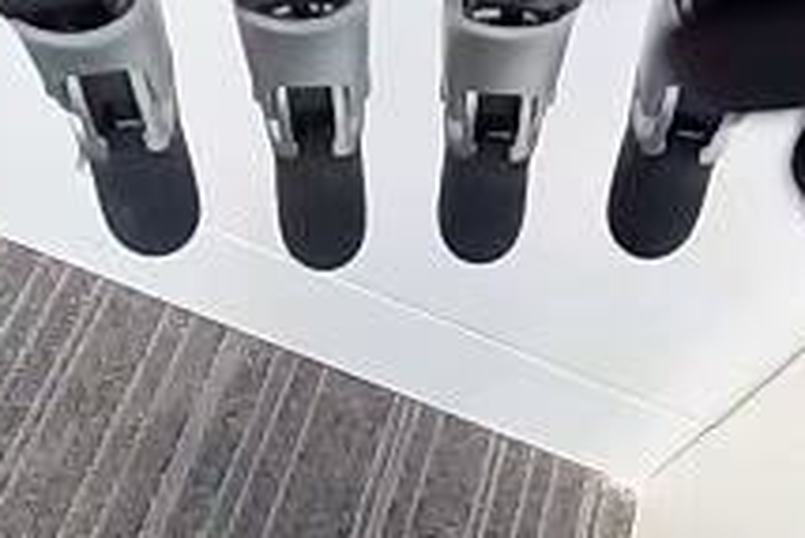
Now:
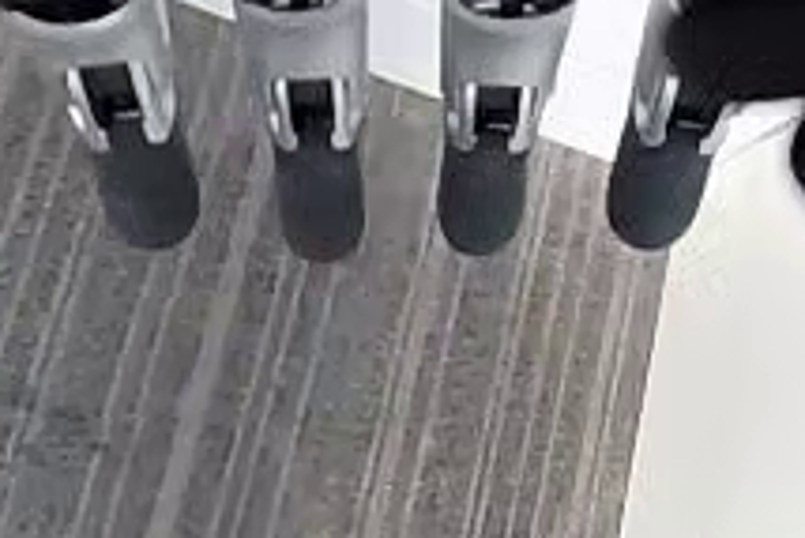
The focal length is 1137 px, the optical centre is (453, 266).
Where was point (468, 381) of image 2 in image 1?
out of view
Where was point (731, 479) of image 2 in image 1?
out of view
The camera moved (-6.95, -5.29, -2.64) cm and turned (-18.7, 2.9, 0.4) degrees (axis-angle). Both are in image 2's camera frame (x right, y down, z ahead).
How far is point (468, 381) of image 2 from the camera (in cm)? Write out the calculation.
Match in image 1: out of view, so can't triangulate
Estimated depth: about 65.7 cm
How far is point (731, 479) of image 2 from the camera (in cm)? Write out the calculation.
Match in image 1: out of view, so can't triangulate
Estimated depth: about 58.1 cm
